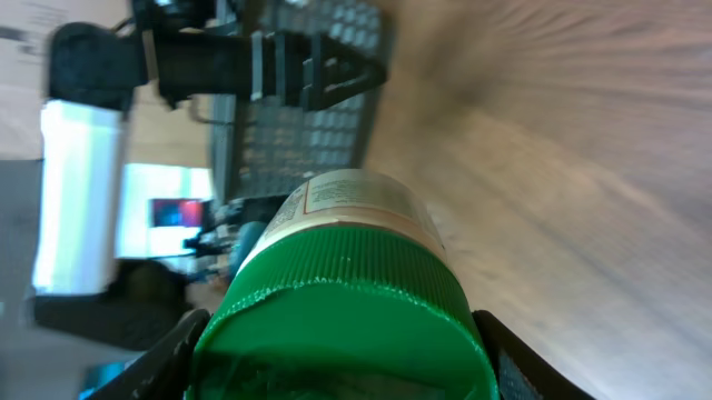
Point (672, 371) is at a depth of 27 cm.
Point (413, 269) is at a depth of 8 cm.
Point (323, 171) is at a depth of 70 cm.
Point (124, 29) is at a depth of 29 cm.
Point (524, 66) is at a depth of 40 cm.
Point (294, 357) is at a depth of 7 cm.
